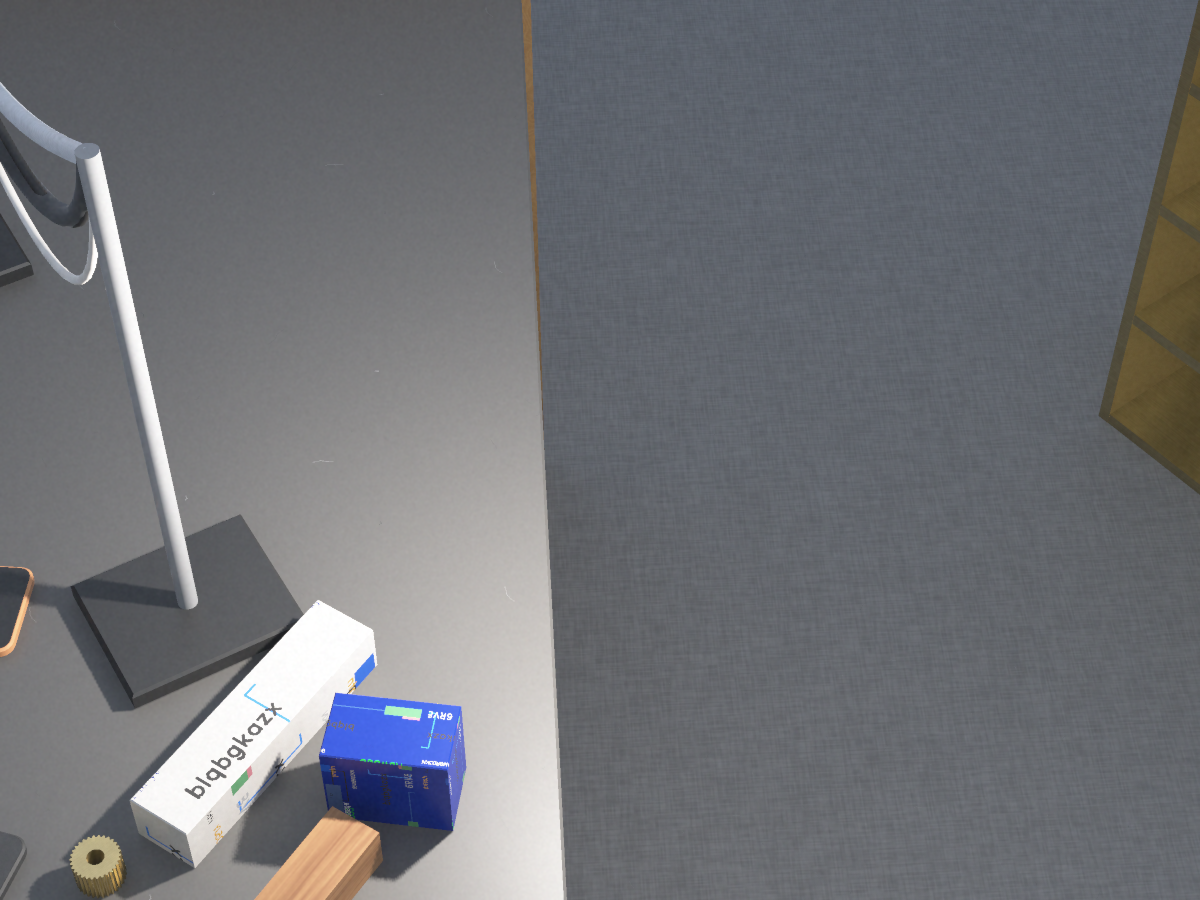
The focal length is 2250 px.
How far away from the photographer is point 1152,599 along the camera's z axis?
253.5 cm

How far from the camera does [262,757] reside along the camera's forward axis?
4.636 ft

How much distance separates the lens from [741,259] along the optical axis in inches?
114.44

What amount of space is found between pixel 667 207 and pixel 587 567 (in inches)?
24.31

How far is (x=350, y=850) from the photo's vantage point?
53.92 inches

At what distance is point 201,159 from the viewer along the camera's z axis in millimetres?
1844

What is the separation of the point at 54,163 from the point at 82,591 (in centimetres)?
46.6

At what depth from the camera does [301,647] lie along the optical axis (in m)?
1.463

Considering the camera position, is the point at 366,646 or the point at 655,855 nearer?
the point at 366,646

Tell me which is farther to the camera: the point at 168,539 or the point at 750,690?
the point at 750,690

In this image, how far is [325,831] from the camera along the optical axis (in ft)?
4.523

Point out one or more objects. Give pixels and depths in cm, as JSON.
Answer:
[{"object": "gear", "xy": [98, 866], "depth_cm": 137.3}]

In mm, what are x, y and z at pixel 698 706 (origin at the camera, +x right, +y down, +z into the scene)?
(107, 278, 2439)

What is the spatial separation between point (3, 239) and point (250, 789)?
0.565 metres

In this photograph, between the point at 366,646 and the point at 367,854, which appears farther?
the point at 366,646

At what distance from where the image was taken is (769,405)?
8.974 feet

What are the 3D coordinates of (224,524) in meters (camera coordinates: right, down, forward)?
(-0.261, 0.052, 1.564)

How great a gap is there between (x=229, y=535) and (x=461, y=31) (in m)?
0.596
